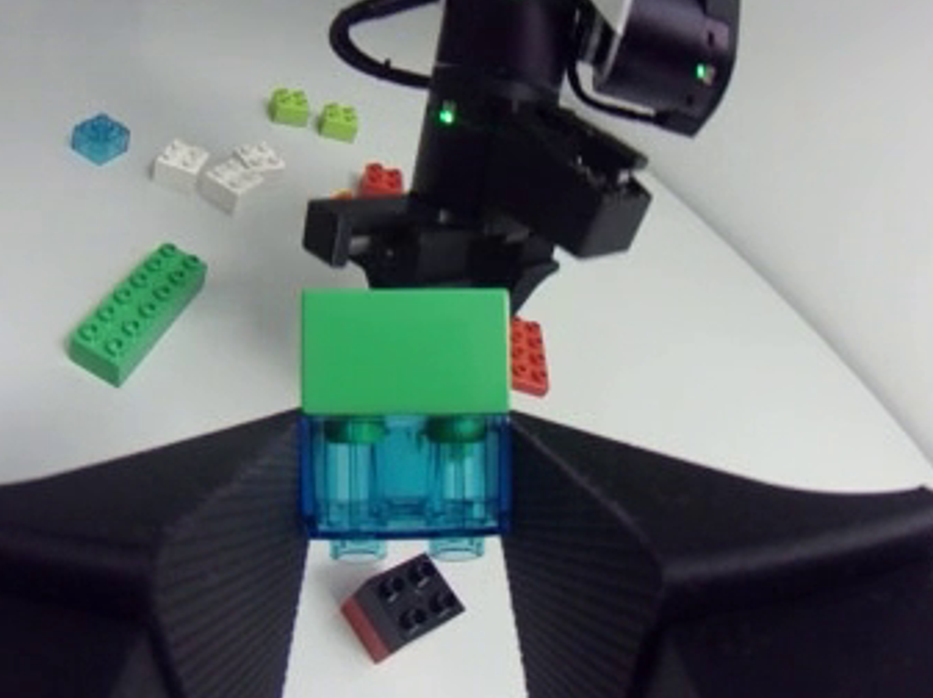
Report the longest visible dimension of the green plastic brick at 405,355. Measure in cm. 3.1 centimeters
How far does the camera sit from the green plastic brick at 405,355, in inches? 3.6 inches
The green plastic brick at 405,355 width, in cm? 1.9 centimeters
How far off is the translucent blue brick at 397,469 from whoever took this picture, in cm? 9.0 centimeters
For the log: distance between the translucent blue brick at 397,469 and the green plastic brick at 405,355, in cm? 1.7 centimeters
